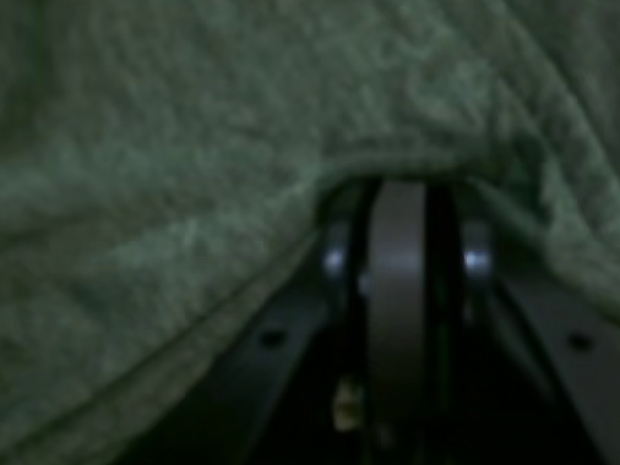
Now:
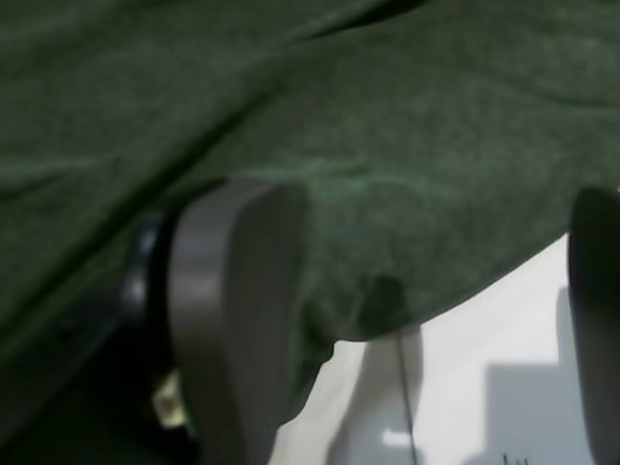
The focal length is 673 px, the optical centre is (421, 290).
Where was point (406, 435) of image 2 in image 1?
out of view
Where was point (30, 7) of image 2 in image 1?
out of view
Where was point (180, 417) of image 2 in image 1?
on the gripper
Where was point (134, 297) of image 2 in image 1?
on the gripper
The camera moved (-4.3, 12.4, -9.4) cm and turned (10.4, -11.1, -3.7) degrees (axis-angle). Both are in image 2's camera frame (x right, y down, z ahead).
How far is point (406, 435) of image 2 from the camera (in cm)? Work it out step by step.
In image 1: out of view, so can't triangulate
Depth ≈ 22.3 cm
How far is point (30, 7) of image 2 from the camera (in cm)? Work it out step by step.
In image 1: out of view, so can't triangulate
Depth ≈ 22.0 cm
